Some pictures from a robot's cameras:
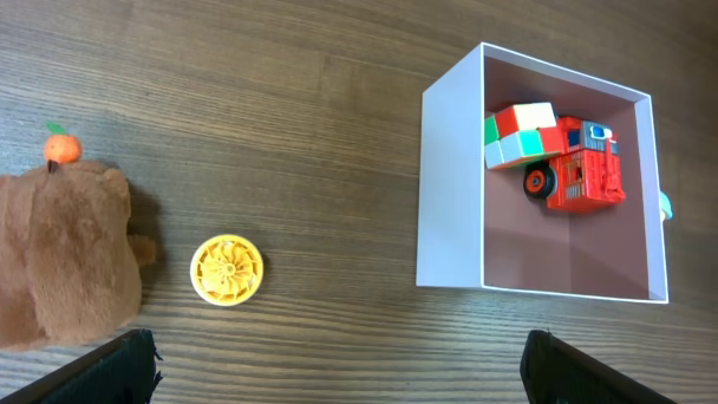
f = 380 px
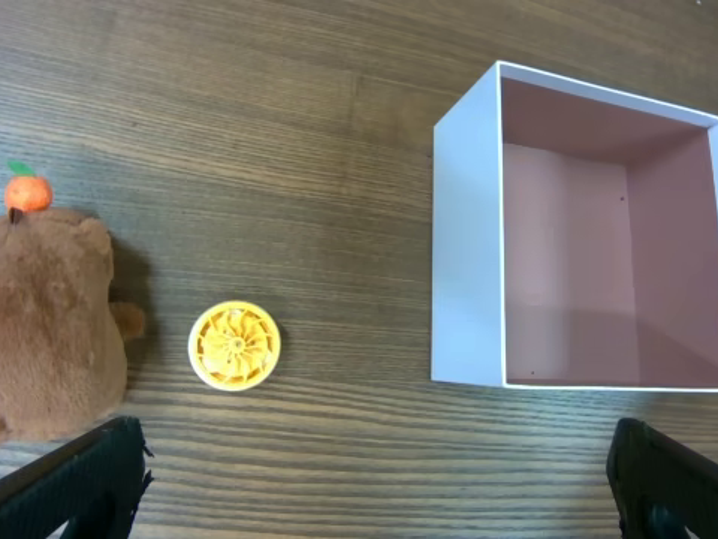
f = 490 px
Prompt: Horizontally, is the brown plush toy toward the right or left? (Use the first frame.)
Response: Left.

